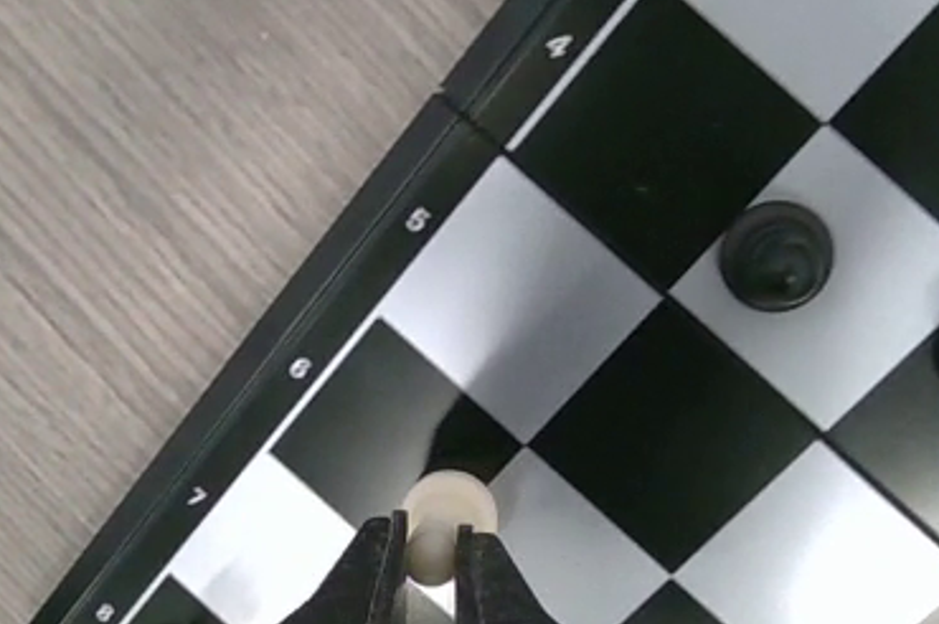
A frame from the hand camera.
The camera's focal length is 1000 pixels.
[request] In terms of the image's left and right, which way does the small black pawn located at (780, 242) go to reach the white pawn located at (447, 500)?
A) left B) right
[reply] A
[request] Does the small black pawn located at (780, 242) come in wider than 30 mm?
A) Yes B) No
[reply] B
[request] Judging by the image, which way, down or up, should the white pawn located at (447, 500) go to reach the small black pawn located at (780, 242)?
A) down B) up
[reply] B
